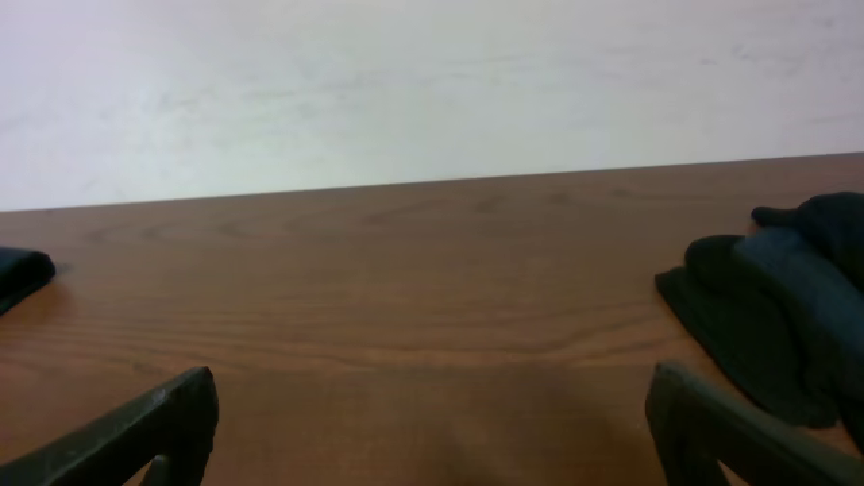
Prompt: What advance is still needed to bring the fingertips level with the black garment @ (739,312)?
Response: 0.195 m.

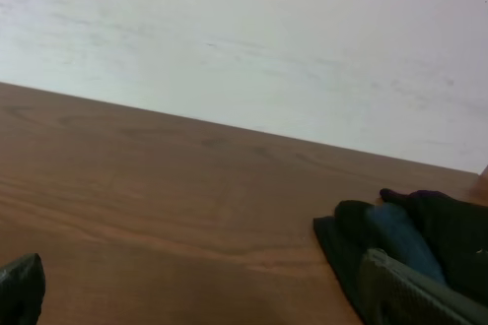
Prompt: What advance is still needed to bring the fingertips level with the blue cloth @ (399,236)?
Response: 0.232 m.

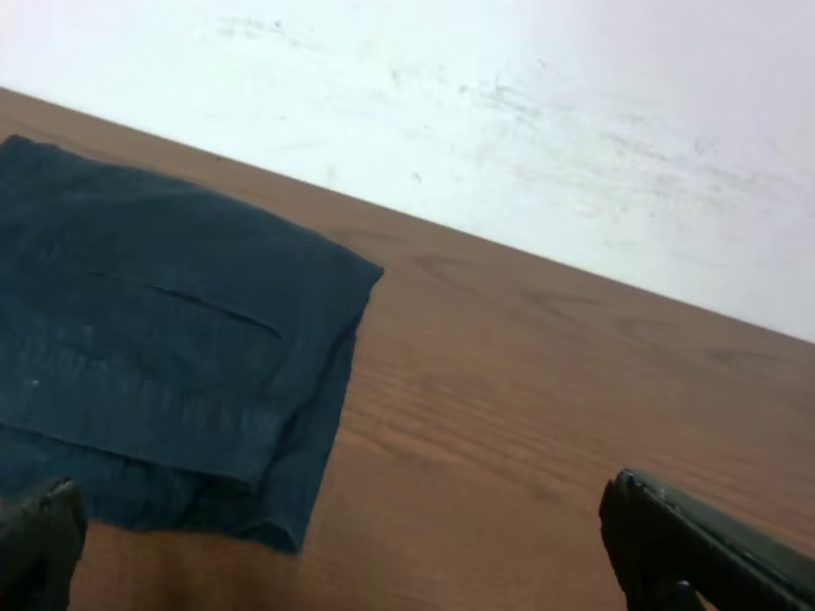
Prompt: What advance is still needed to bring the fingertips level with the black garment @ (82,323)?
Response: 0.169 m.

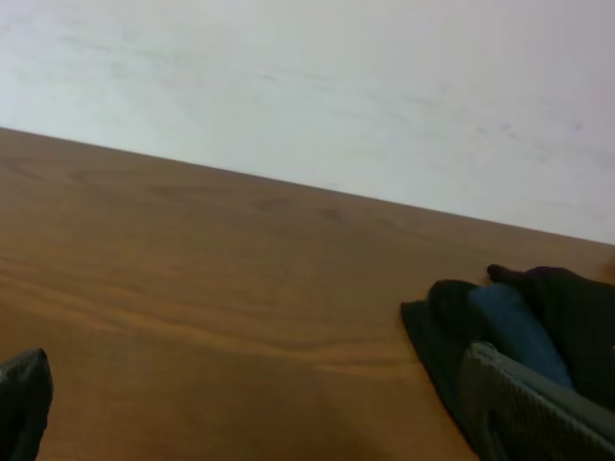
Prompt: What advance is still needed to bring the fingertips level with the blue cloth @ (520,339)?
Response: 0.208 m.

